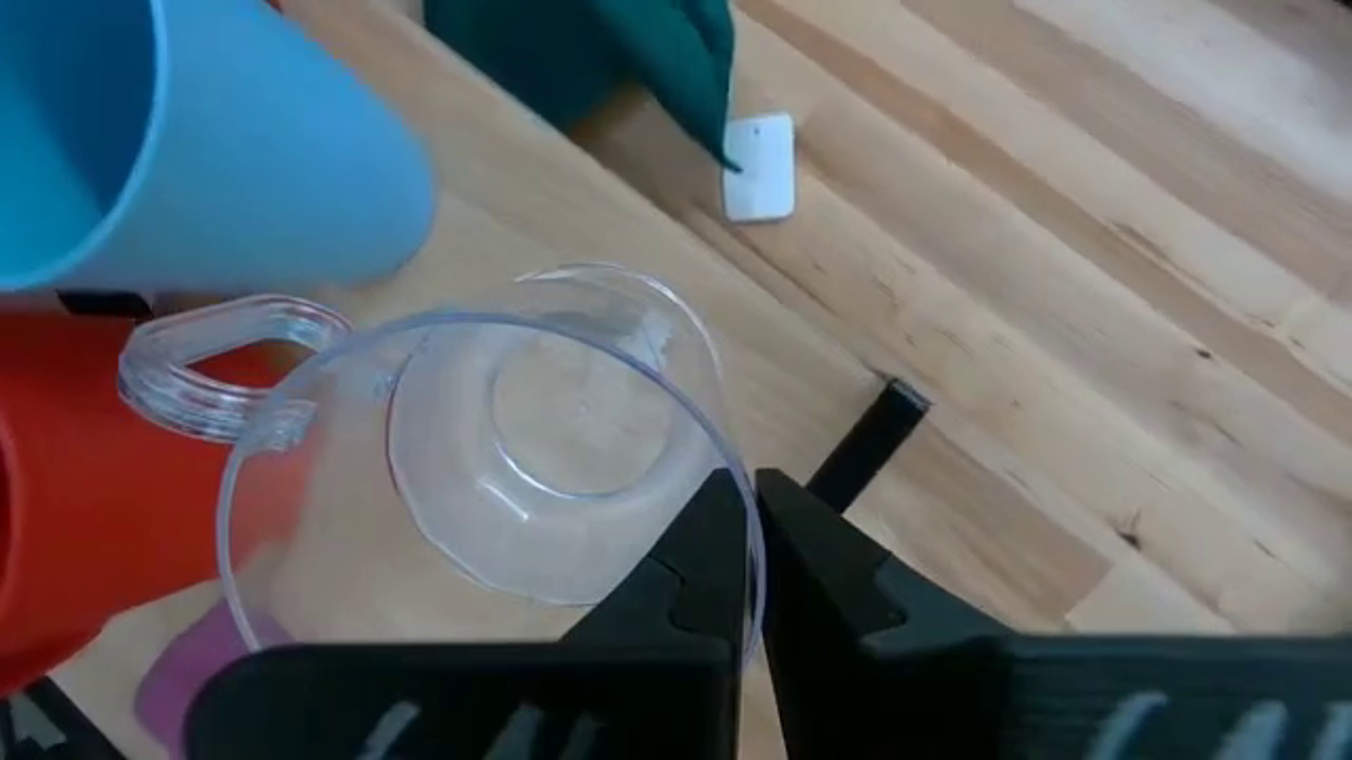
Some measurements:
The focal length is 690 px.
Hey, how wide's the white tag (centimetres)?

3.4cm

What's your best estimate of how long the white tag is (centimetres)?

5.3cm

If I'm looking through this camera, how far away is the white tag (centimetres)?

33.6cm

